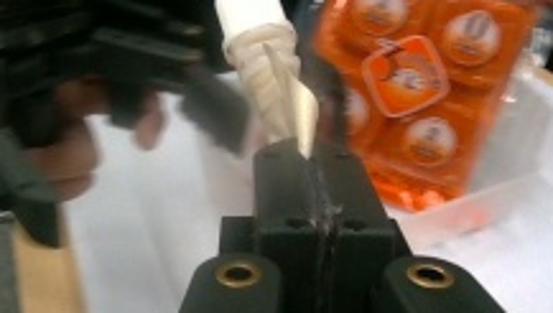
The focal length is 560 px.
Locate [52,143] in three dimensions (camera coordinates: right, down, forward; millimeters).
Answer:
(-109, -6, 264)

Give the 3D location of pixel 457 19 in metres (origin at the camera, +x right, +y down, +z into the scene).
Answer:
(0.128, -0.098, 0.401)

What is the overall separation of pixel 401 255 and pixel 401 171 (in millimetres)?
354

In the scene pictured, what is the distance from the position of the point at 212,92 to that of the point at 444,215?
0.215 meters

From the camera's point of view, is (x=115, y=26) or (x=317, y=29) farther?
(x=317, y=29)

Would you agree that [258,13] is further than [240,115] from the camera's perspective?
No

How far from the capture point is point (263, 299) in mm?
67

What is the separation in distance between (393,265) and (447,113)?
0.358 metres

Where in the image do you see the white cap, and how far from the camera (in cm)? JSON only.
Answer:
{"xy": [251, 1], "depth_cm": 12.6}

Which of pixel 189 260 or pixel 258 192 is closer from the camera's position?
pixel 258 192

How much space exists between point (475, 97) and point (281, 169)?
1.155 feet

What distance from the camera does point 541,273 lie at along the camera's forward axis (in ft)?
1.282

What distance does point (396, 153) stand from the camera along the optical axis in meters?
0.424

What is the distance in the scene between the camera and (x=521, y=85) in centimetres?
41.3

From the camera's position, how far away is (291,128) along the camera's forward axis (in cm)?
10.7

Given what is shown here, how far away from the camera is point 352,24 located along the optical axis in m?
0.410

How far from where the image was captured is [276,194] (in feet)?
0.283

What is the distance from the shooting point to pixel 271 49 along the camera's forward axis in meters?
0.114
